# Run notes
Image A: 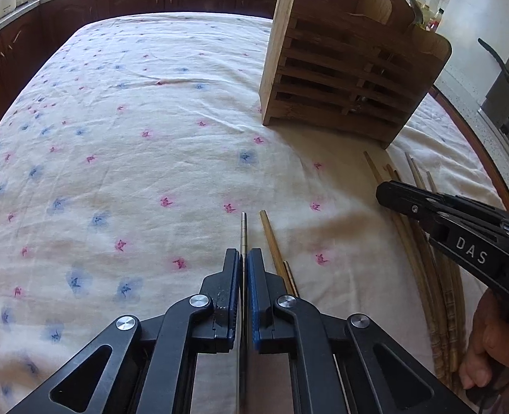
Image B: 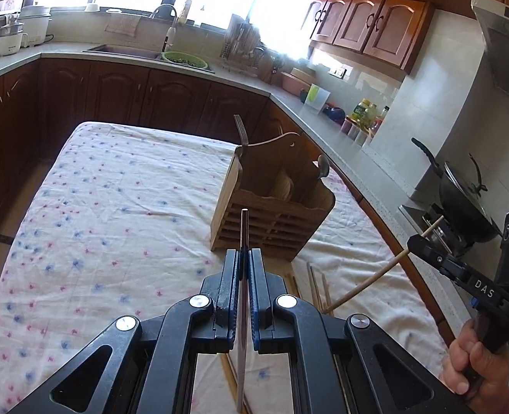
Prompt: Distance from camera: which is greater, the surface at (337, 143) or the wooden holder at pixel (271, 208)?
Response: surface at (337, 143)

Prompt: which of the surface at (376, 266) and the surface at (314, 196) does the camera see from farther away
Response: surface at (376, 266)

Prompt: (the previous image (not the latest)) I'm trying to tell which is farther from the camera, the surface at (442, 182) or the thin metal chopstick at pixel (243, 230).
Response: surface at (442, 182)

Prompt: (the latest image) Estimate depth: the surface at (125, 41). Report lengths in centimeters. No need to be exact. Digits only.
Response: 120

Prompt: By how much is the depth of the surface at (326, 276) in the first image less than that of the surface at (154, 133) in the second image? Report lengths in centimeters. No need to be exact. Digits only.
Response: 39

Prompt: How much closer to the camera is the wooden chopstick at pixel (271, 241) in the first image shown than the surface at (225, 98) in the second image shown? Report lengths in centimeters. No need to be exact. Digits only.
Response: 112

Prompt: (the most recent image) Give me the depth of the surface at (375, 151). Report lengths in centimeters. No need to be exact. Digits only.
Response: 100

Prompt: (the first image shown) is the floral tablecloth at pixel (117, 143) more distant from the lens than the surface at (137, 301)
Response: Yes.

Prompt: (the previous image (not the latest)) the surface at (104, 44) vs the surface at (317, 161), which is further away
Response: surface at (104, 44)

